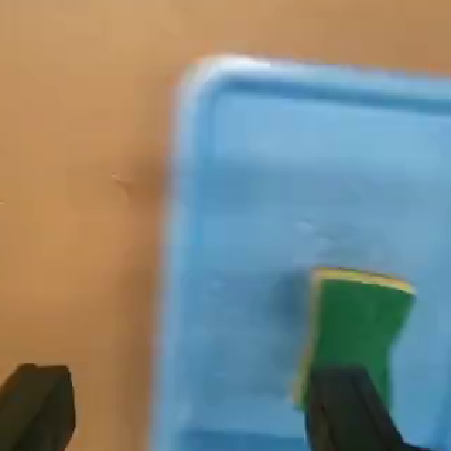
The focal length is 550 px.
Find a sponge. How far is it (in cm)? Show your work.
Location: (358, 308)
Edge pixels: (308, 335), (391, 347)
Apparent size = √((391 − 308)² + (347 − 335)²) = 84 px
Actual size ≈ 5.8 cm
Distance from the camera = focal length × actual size / apparent size = 550 × 5.8 / 84 = 38.0 cm
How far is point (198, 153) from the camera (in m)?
0.361
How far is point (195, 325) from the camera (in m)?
0.408
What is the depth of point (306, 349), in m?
0.409
